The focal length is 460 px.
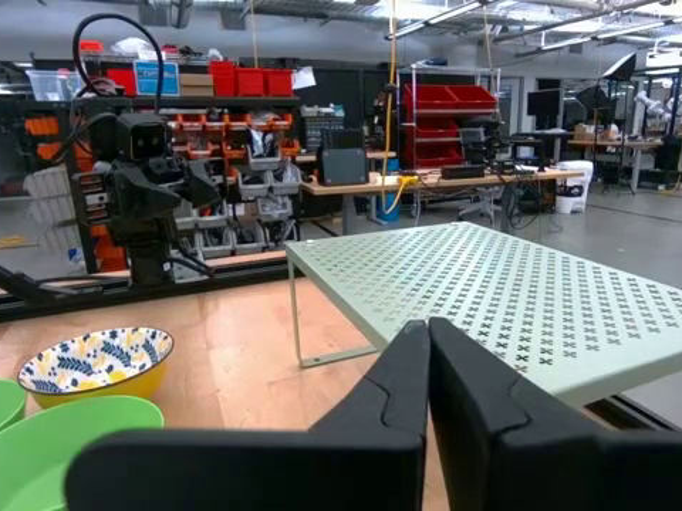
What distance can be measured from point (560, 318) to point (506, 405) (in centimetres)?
22.7

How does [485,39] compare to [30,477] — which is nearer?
[30,477]

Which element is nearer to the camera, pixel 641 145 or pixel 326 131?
pixel 326 131

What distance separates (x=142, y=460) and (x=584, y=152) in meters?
6.069

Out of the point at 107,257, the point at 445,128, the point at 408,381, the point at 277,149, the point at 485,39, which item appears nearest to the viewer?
the point at 408,381

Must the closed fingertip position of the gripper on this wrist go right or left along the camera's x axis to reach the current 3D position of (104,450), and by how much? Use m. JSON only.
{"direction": "left", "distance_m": 0.038}

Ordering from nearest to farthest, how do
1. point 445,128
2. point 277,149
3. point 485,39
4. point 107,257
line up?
point 277,149 → point 107,257 → point 445,128 → point 485,39

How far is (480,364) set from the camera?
7.8 cm

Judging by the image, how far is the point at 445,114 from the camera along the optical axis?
4.460 meters

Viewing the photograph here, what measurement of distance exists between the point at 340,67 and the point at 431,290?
480.0 centimetres

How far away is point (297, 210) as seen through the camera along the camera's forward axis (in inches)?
96.61

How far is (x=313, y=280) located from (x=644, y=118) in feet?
19.169

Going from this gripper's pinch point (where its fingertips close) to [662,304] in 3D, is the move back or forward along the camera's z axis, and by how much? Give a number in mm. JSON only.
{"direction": "forward", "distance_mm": 163}

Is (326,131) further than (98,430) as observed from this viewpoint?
Yes

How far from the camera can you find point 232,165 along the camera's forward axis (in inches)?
91.65

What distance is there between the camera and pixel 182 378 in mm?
491

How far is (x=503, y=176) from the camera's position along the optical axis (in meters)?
2.655

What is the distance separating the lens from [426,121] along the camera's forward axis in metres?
4.482

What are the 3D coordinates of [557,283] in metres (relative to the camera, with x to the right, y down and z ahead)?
(0.155, 0.020, 0.316)

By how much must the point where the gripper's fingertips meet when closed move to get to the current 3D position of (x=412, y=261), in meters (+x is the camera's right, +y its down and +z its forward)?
(0.042, -0.014, 0.282)

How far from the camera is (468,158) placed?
4.320 m

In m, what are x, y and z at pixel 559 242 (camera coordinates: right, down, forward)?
(1.834, -0.114, 3.718)

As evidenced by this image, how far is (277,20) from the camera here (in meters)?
4.841

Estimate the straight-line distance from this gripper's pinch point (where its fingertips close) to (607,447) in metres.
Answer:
0.074

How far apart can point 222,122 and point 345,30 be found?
3.335 m

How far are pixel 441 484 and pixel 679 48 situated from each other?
620.1cm

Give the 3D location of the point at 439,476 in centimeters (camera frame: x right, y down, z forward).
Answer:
(7.4, 16.4, 33.4)
